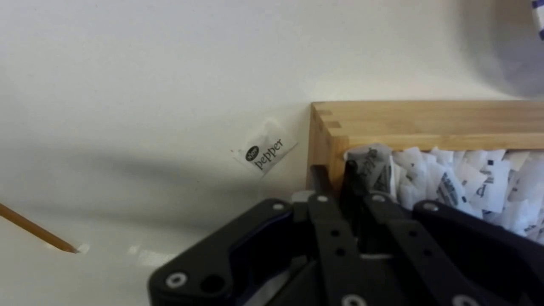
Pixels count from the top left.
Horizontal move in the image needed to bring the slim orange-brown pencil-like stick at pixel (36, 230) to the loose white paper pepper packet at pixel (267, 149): right.
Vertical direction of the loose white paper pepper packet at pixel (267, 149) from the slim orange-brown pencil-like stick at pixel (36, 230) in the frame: up
